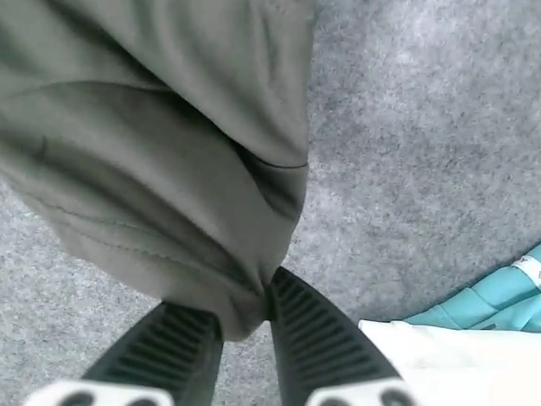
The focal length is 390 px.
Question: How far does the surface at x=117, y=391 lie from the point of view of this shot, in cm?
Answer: ~7.3 cm

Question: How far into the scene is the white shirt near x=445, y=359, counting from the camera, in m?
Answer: ~0.205 m

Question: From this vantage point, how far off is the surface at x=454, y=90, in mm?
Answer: ~195 mm

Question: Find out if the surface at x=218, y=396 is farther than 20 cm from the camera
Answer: yes

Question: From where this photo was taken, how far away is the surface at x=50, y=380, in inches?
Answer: ~9.3 in

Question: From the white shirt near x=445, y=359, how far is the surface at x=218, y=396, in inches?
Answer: ~5.4 in

